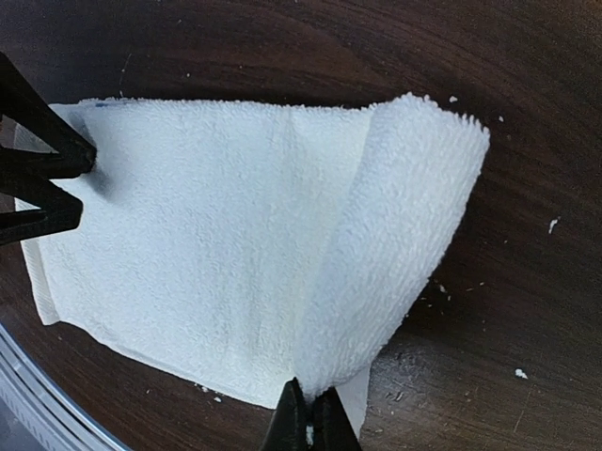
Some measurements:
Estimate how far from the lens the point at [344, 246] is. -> Roughly 10 centimetres.
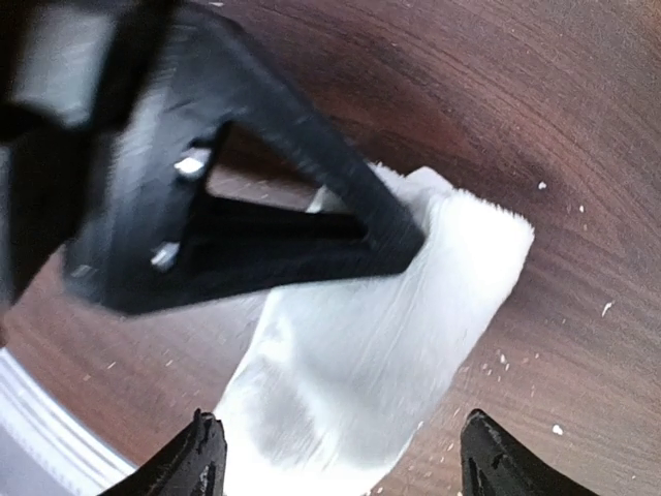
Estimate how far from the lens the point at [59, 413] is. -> Roughly 19 centimetres.
